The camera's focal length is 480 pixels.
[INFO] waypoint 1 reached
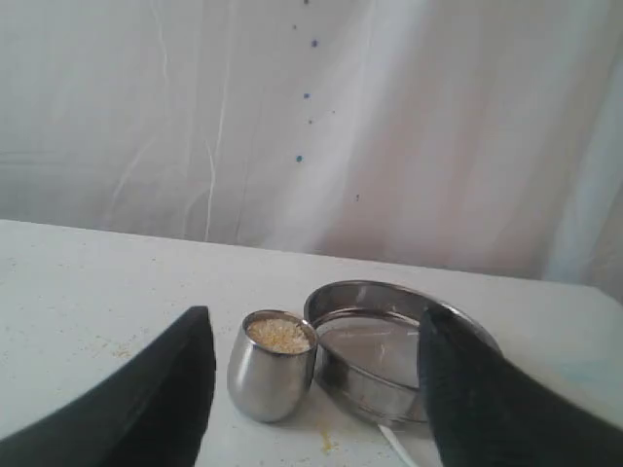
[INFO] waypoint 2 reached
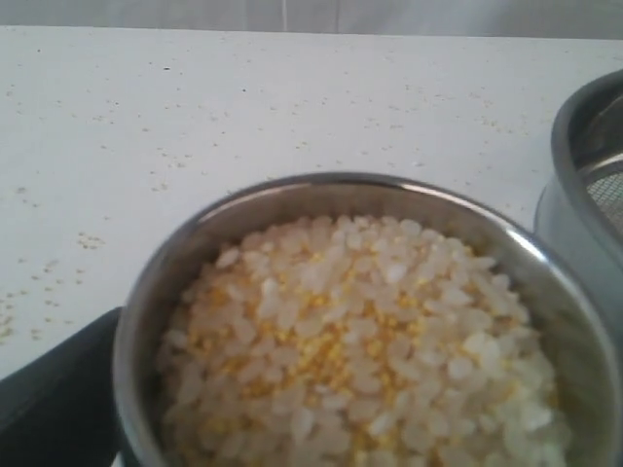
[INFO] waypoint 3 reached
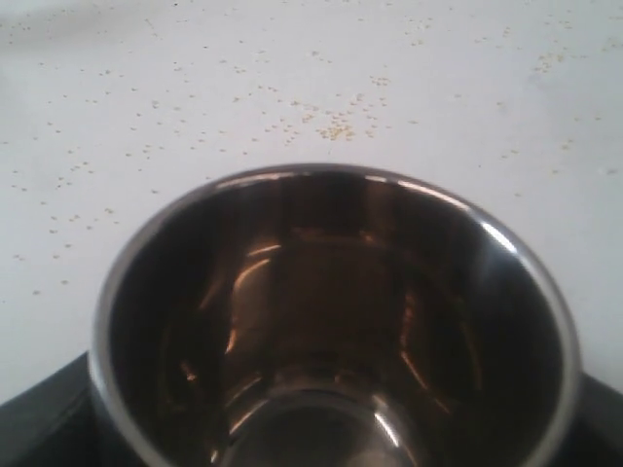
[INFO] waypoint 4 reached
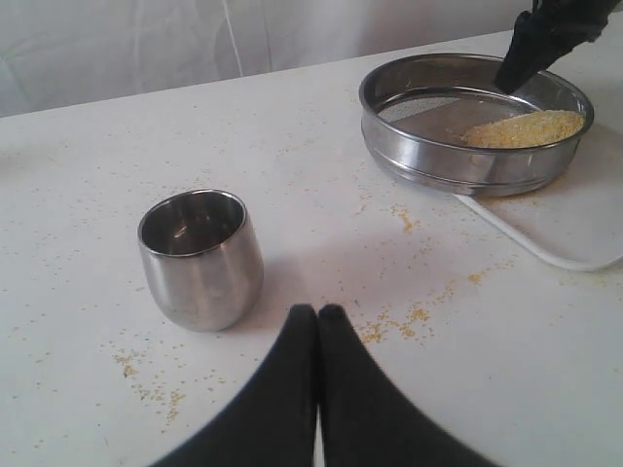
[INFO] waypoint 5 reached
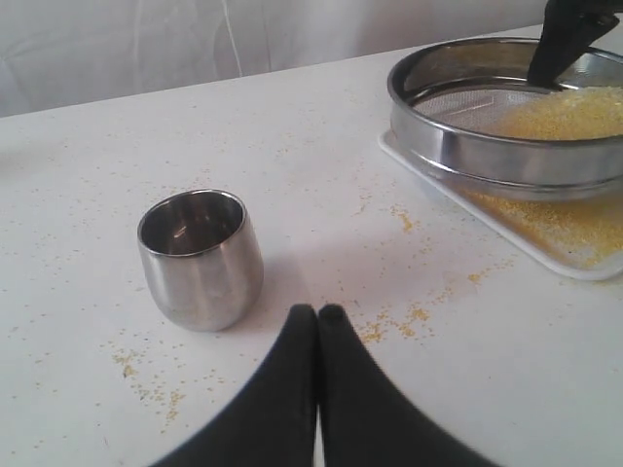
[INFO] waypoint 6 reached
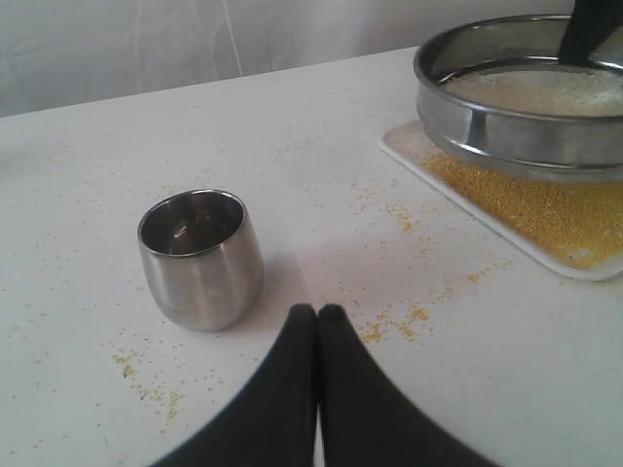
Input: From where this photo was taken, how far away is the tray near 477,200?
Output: 41.2 cm.
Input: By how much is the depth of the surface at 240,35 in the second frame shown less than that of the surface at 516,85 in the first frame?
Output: 43.2 cm.
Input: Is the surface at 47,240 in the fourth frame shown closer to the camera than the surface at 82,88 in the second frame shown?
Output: Nope.
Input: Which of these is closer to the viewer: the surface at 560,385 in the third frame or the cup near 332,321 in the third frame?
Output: The surface at 560,385 in the third frame.
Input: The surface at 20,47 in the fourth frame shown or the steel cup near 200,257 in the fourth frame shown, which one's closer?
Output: The steel cup near 200,257 in the fourth frame shown.
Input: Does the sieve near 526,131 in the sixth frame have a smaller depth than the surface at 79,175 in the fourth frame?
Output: Yep.
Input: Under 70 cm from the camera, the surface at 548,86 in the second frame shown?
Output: Yep.
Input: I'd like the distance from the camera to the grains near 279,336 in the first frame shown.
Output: 41.5 cm.
